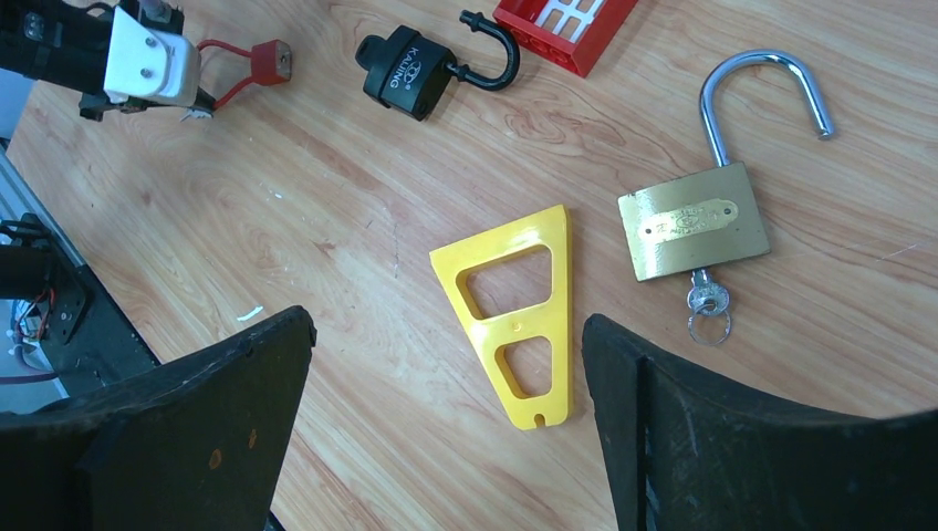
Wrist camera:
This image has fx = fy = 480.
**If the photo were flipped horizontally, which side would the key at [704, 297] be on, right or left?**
left

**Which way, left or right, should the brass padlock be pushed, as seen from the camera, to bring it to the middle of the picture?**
left

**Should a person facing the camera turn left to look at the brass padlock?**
yes

